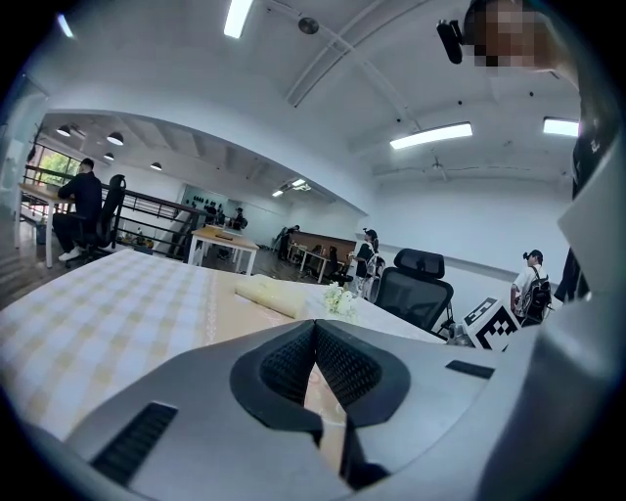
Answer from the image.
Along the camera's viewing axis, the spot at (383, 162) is 3.31 m out.
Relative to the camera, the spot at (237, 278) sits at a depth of 0.59 m.
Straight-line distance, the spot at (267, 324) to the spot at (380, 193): 4.54 m.
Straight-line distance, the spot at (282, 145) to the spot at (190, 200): 3.82 m.
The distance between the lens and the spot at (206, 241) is 1.49 m.
